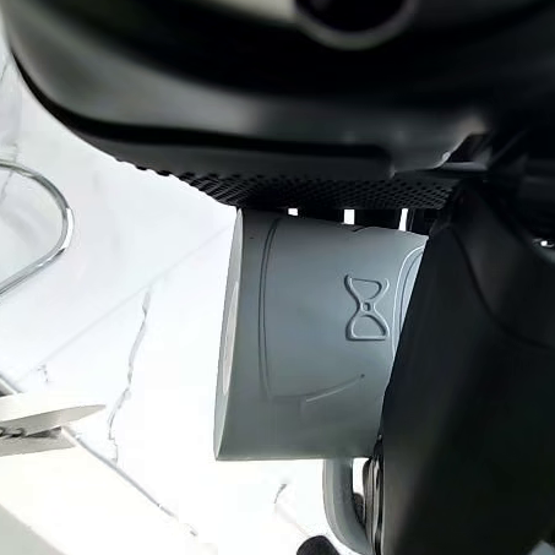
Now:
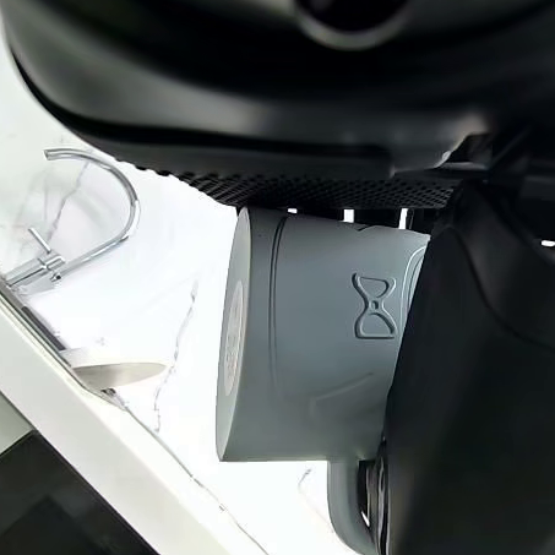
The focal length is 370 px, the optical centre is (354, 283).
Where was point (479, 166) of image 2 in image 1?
on the gripper
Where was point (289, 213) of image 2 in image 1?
moved
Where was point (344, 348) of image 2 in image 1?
moved
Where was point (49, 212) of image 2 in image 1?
out of view
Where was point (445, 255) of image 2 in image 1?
on the gripper
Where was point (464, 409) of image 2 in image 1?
on the gripper
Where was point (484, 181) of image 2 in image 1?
on the gripper
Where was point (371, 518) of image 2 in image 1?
on the gripper
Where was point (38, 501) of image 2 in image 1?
out of view
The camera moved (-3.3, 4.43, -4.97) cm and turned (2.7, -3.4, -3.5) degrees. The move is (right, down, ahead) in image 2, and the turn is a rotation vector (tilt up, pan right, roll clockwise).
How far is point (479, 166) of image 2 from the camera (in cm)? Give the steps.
Match in image 1: it moves with the camera, so can't triangulate
Depth by eye ≈ 6.2 cm
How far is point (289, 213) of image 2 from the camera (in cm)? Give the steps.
Match in image 1: it moved, so can't triangulate
Depth by eye ≈ 9.4 cm
